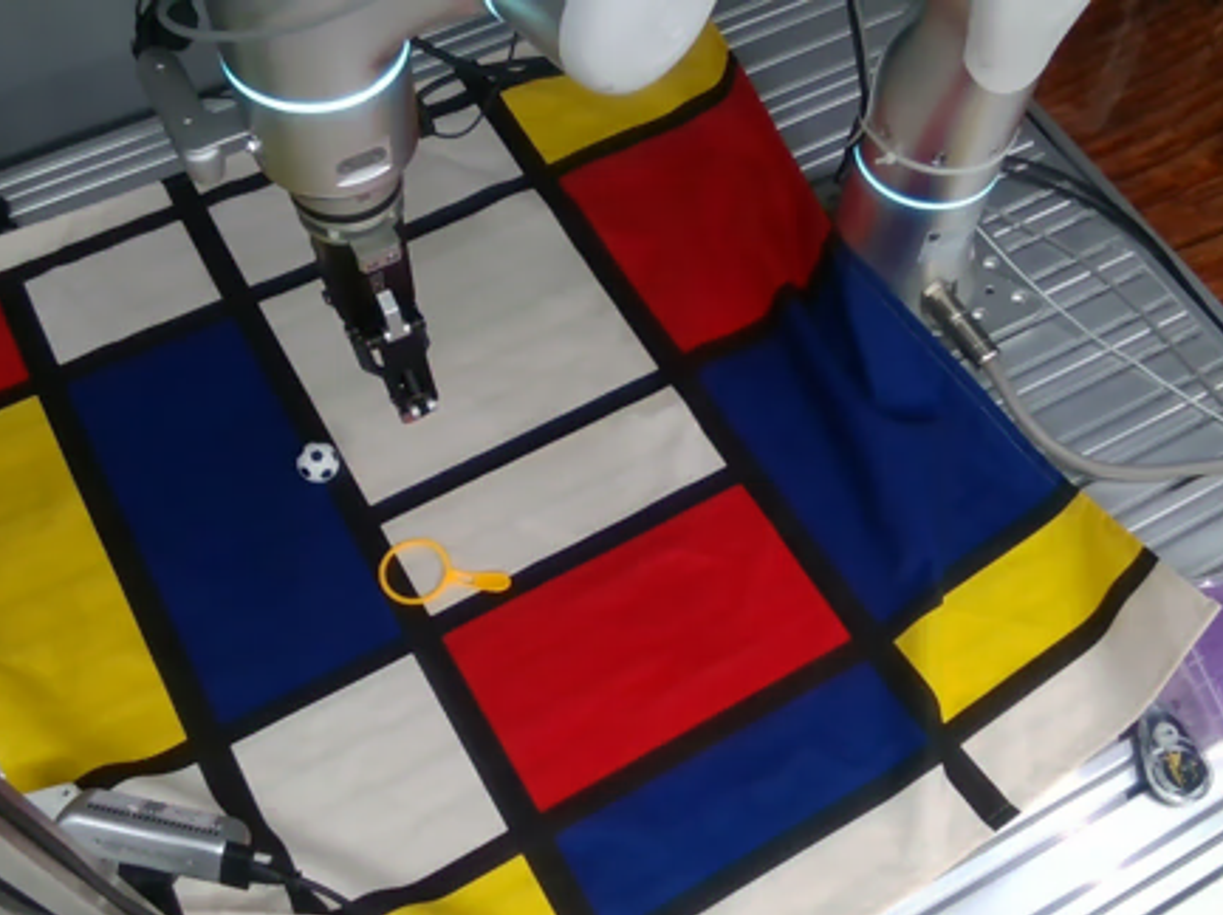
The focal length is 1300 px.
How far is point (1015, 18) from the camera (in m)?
0.89
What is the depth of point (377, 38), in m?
0.66
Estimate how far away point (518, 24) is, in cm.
65.0
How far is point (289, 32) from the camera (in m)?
0.63
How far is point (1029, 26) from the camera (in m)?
0.91
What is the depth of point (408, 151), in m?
0.75
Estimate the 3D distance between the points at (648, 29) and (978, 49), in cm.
39.9
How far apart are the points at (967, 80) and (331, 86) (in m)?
0.51
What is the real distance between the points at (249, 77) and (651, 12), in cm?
21.0
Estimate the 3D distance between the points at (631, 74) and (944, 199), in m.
0.51
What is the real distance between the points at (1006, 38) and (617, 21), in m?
0.42
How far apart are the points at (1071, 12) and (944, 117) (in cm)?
11.4
